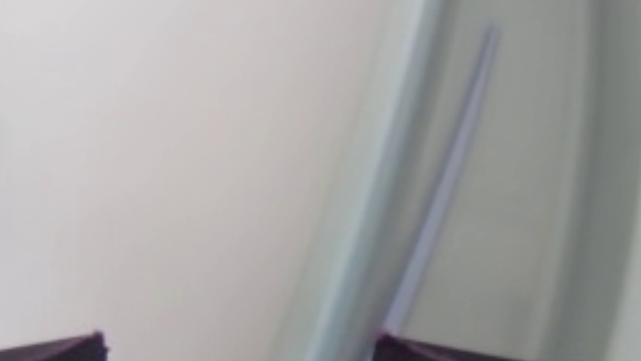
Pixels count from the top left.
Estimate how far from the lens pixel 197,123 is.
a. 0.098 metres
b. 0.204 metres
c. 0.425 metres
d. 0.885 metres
b.
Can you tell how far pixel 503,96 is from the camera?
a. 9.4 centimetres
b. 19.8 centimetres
b.
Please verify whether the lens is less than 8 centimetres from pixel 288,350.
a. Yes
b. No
b.
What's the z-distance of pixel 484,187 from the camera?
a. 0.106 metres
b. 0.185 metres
b.
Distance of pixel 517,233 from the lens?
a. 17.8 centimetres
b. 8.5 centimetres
a.
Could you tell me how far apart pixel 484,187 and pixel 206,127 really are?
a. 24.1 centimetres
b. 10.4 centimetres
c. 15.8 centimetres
b.
